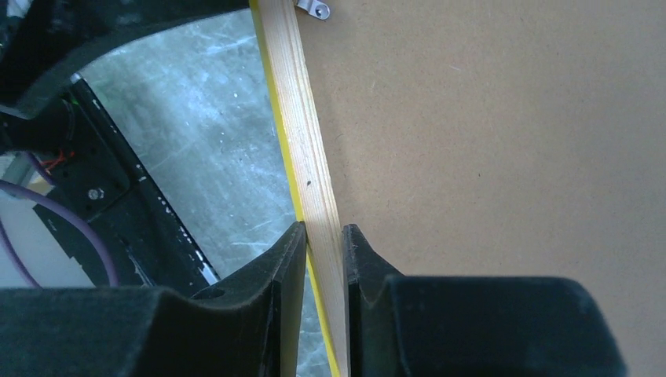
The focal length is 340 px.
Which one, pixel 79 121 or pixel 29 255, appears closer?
pixel 79 121

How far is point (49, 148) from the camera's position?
0.31 meters

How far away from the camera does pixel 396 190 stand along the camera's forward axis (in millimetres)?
200

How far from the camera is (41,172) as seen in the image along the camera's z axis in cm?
33.5

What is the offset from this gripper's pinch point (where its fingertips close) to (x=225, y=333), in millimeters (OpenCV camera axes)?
(-10, 2, -101)

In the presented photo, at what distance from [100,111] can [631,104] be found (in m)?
0.44

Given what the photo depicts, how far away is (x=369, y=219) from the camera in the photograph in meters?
0.20

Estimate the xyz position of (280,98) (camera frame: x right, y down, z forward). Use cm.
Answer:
(-2.3, -3.5, 13.6)

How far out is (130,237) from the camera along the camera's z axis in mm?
338

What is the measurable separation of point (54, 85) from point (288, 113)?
3.54 inches

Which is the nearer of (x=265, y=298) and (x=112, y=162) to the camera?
(x=265, y=298)

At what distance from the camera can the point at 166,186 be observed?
0.33 m

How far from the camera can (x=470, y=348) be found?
0.03 meters

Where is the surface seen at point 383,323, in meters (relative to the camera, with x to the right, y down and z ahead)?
(0.005, 0.016, 0.040)

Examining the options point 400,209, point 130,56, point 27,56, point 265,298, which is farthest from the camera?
point 130,56

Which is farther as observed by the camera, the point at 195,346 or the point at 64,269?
the point at 64,269

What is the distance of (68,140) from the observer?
326 mm

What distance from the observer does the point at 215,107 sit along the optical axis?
1.036 ft

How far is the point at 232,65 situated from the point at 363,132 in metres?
0.18

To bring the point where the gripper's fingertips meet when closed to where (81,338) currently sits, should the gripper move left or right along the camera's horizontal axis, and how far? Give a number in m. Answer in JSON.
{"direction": "left", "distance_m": 0.017}

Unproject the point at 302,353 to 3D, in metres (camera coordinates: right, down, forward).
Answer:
(-0.036, 0.162, 0.331)

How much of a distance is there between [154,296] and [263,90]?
296 millimetres

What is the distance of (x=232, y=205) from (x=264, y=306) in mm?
273

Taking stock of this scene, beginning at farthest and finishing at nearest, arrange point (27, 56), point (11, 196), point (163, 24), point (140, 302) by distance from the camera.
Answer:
1. point (11, 196)
2. point (163, 24)
3. point (27, 56)
4. point (140, 302)

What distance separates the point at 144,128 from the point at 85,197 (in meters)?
0.09

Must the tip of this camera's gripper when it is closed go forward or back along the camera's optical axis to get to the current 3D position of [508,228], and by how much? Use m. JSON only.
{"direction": "forward", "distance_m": 0.063}

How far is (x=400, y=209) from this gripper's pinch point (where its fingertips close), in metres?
0.07
